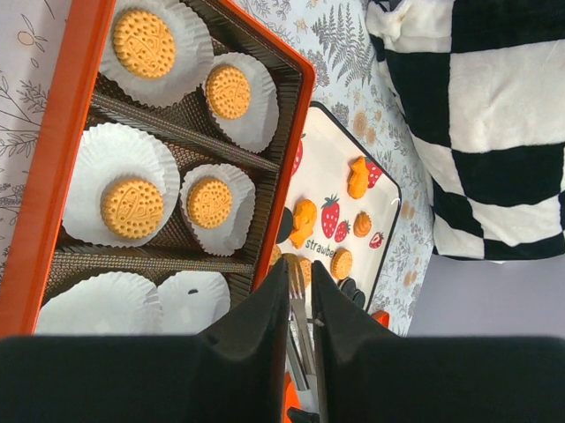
In a vertically flipped version of this photo, is the white paper liner at (160, 92) on the left or right?
[A] right
[B] left
B
To keep a napkin apart from the orange box at (41, 244), which side of the photo, left or right, should it be placed on?
[A] right
[B] left
A
With x growing to the right, is centre_x minus the orange box at (41, 244)'s x less than zero?
[A] no
[B] yes
A
